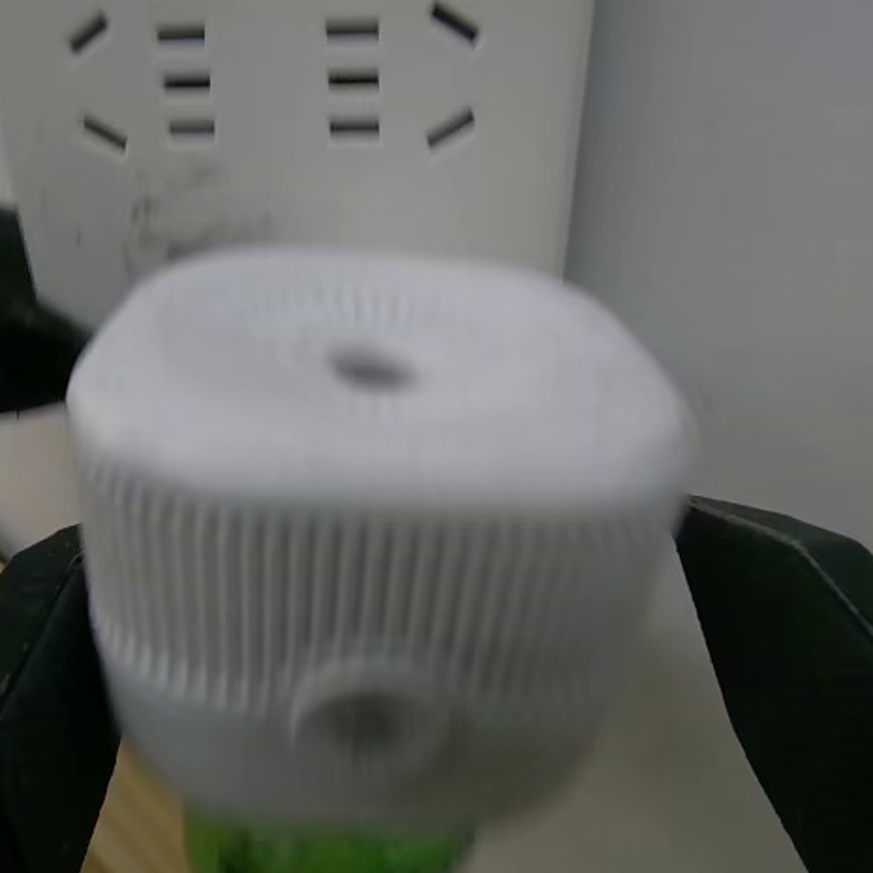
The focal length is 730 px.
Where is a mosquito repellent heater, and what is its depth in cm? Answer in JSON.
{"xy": [382, 483], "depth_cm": 5.8}
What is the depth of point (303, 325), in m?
0.080
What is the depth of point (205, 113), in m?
0.101
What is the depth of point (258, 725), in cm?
6.4
